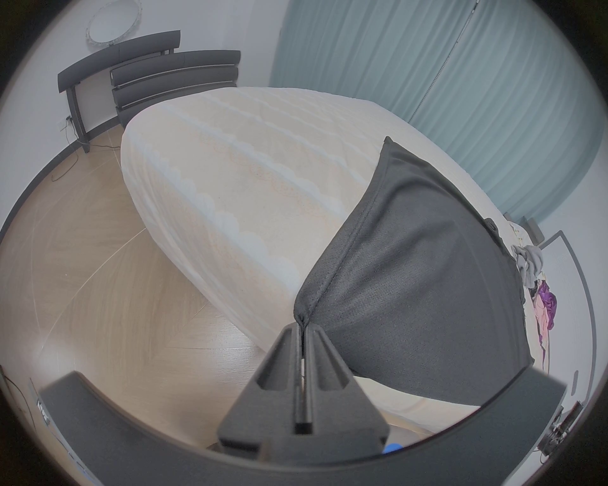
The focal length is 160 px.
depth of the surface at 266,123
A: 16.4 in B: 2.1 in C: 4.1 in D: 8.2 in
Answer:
D
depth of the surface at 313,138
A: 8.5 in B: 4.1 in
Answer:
A
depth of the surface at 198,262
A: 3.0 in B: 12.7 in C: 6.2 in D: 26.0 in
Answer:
C
